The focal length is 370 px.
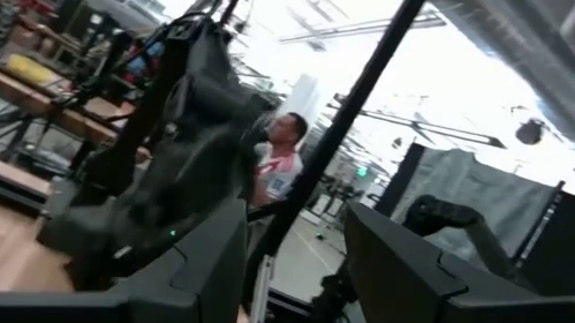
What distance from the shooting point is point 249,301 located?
790mm

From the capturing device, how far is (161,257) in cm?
6.7

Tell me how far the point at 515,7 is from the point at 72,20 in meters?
4.502

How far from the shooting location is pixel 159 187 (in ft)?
1.016

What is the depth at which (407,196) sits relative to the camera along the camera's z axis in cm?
271.9

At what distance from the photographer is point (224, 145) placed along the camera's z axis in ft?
0.998

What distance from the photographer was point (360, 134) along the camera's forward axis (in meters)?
4.781

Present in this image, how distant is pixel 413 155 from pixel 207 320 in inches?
116.94

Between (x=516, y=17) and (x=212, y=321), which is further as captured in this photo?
(x=516, y=17)

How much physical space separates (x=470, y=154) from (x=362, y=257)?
265.8cm

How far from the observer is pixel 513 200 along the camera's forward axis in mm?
2126

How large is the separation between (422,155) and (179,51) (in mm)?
2522

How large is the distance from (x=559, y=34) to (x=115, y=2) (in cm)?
459.0

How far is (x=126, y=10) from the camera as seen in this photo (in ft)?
14.979

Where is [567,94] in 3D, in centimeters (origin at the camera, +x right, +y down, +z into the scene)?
(206.9, -50.0, 283.7)

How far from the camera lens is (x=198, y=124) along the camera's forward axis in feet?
1.132

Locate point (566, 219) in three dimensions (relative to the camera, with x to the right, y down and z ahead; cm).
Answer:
(135.9, 28.4, 188.1)

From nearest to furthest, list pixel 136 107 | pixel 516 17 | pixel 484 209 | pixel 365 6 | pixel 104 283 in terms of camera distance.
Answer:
1. pixel 104 283
2. pixel 136 107
3. pixel 484 209
4. pixel 516 17
5. pixel 365 6

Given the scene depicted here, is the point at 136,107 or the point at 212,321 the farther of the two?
the point at 136,107

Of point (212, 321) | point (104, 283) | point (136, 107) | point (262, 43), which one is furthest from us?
point (262, 43)

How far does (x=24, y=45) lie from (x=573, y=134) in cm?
562.8

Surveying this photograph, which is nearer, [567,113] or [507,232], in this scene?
[507,232]

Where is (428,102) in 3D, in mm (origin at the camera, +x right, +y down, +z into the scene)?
(1683, -715, 4556)
